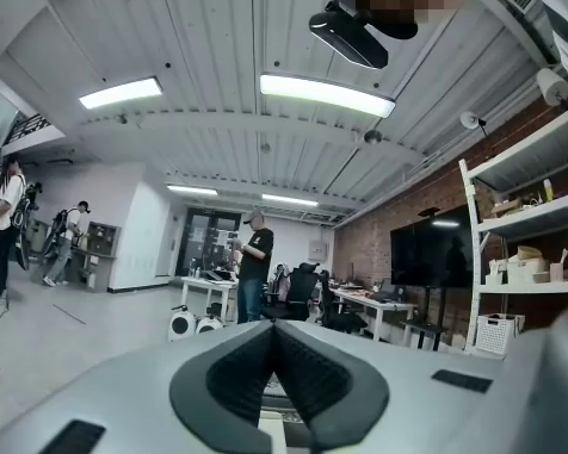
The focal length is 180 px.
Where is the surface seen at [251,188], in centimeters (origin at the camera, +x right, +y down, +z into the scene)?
(-76.8, -90.8, 414.6)

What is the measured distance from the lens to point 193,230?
4.830 meters

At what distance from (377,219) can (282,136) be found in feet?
8.032

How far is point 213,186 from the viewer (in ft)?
13.325

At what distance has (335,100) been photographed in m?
1.434

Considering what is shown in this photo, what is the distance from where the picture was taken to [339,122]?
7.093 ft

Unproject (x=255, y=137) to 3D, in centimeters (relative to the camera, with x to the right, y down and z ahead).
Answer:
(-42.8, -142.1, 266.4)

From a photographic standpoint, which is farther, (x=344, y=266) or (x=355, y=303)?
(x=344, y=266)

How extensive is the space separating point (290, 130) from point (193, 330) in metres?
2.605

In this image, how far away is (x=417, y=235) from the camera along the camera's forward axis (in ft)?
6.181

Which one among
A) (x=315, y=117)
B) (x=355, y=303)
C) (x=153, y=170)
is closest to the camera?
(x=315, y=117)

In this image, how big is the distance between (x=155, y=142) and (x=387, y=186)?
4.620m

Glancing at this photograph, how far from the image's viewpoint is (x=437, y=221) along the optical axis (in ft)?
5.331

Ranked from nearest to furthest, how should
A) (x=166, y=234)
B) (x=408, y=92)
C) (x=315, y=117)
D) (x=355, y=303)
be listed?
(x=408, y=92)
(x=315, y=117)
(x=355, y=303)
(x=166, y=234)

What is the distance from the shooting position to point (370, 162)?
2889 millimetres

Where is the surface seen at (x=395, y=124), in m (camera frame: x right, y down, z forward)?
(1.469, -1.345, 2.003)

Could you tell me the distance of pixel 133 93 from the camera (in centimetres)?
125.9

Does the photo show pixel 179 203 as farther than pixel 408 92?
Yes

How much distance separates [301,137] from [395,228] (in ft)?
7.119

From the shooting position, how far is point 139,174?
320.1 centimetres

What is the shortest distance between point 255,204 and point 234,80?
3278 millimetres

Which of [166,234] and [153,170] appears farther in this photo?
[166,234]

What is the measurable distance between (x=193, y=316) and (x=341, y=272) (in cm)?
383.2
